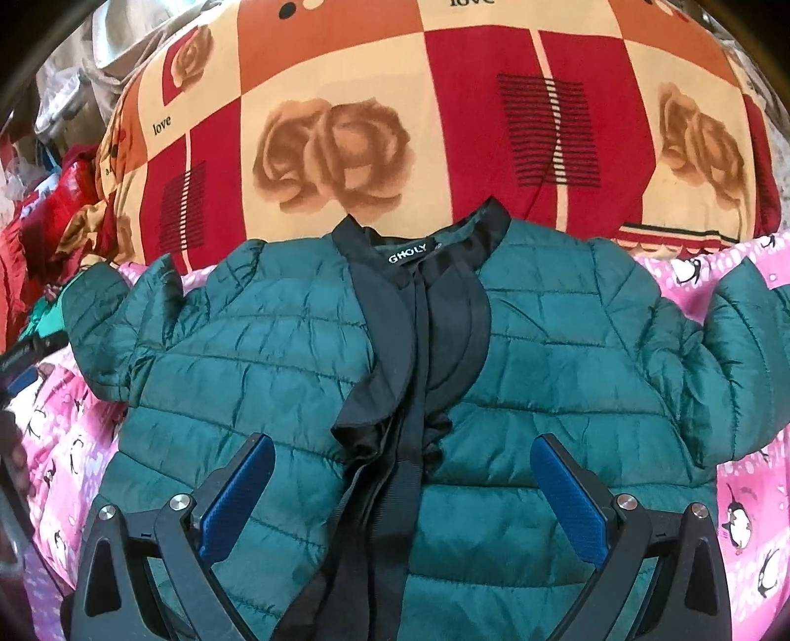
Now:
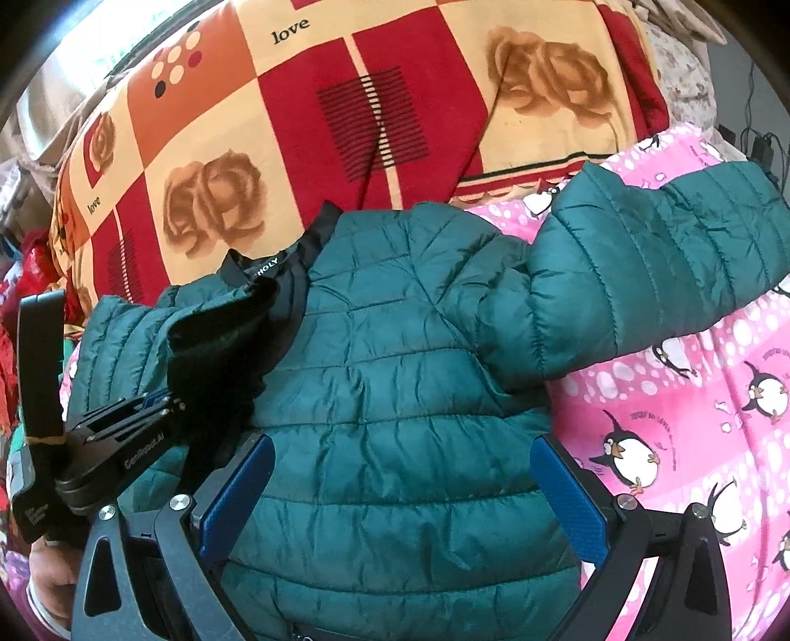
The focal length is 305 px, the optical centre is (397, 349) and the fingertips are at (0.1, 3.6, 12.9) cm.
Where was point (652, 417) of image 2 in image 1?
[750, 493]
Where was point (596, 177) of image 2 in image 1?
[755, 277]
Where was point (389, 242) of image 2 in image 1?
[577, 273]
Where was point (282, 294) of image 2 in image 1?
[456, 297]
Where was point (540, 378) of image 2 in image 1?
[729, 458]
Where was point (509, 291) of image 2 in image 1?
[715, 372]
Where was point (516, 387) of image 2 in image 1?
[709, 463]
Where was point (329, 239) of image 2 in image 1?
[499, 244]
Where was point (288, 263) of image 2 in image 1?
[449, 257]
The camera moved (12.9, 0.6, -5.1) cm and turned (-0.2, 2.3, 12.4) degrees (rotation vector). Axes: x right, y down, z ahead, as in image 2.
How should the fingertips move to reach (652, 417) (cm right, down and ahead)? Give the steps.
In image 1: (750, 493)
Lens distortion: too large to triangulate
Estimated depth ≈ 15.0 cm
Right of the camera ≈ 17.4 cm
Down from the camera ≈ 4.7 cm
Offset = (right, down, depth) − fingertips = (17.4, 4.7, 15.0) − (0.1, 3.6, 12.9) = (17.3, 1.1, 2.1) cm
Between the fingers? no
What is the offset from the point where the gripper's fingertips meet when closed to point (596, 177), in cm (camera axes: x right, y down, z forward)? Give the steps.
In image 1: (755, 277)
Lens distortion: too large to triangulate
Estimated depth ≈ 17.2 cm
Right of the camera ≈ 15.5 cm
Down from the camera ≈ -13.4 cm
Offset = (right, down, depth) − fingertips = (15.5, -13.4, 17.2) − (0.1, 3.6, 12.9) = (15.4, -17.0, 4.3) cm
Between the fingers? no
